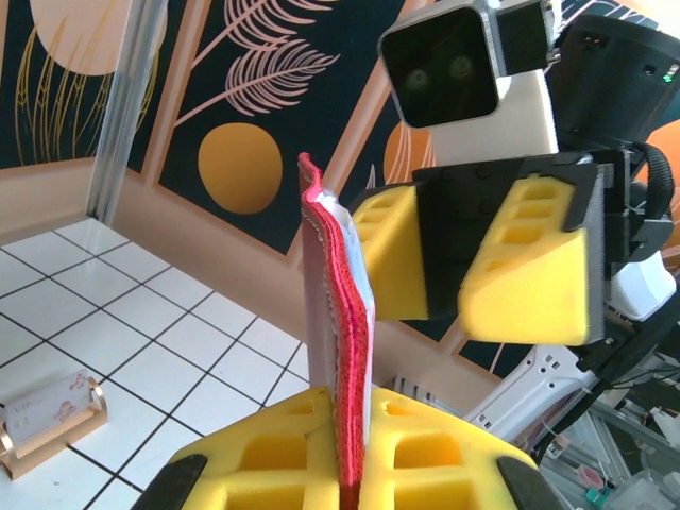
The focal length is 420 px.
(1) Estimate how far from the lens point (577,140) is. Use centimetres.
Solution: Approximately 21.5cm.
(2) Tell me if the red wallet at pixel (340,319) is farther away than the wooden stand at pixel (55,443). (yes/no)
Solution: No.
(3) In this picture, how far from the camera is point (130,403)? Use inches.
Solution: That's 21.7in.
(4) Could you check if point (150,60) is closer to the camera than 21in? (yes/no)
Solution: No.
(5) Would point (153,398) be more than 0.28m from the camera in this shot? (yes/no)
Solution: Yes.
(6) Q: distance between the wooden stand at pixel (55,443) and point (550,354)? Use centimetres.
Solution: I get 57.1cm.
